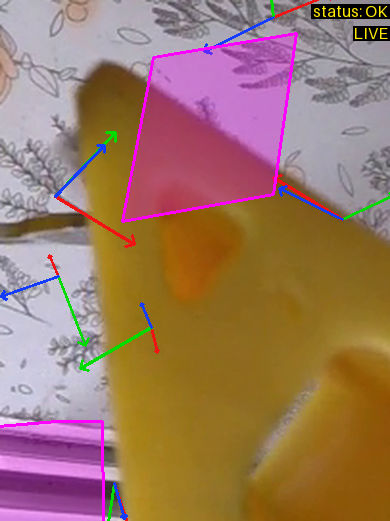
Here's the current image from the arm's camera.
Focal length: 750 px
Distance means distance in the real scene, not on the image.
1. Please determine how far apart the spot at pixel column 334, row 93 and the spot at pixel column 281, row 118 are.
About 0.9in apart.
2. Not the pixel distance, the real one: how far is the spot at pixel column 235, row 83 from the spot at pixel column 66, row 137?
roughly 2.4in
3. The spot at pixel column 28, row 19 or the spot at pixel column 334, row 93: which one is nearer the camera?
Should be the spot at pixel column 28, row 19.
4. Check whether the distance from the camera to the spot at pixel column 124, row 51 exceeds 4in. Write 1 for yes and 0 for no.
1
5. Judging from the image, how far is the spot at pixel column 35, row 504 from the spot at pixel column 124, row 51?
Somewhere around 6.5in.
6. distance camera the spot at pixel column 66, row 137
Around 9.6in.
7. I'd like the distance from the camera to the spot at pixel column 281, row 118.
I'd estimate 10.6in.
